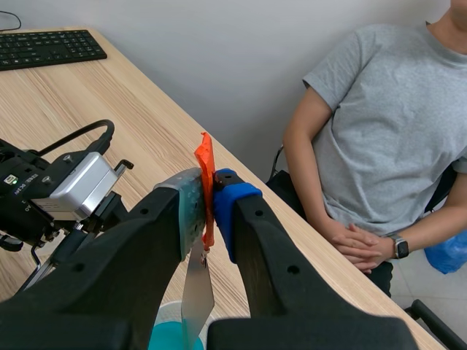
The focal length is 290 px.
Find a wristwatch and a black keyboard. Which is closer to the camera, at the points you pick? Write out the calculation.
Wristwatch: at (401, 246), depth ≈ 71.3 cm
Black keyboard: at (23, 50), depth ≈ 61.3 cm
Compare the depths: 61.3 < 71.3
Closer to the camera: black keyboard
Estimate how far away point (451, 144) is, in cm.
69.1
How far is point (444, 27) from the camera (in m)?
0.656
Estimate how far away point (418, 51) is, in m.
0.684
